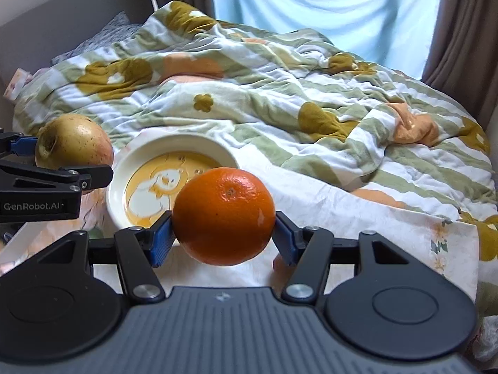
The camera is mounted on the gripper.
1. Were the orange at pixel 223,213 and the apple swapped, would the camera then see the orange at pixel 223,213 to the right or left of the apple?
left
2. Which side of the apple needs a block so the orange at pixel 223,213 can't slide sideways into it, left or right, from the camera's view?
right
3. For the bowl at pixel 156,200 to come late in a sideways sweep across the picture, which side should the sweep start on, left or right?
right
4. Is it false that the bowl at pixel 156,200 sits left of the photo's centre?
no
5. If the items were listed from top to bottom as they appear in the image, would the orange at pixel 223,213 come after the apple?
yes
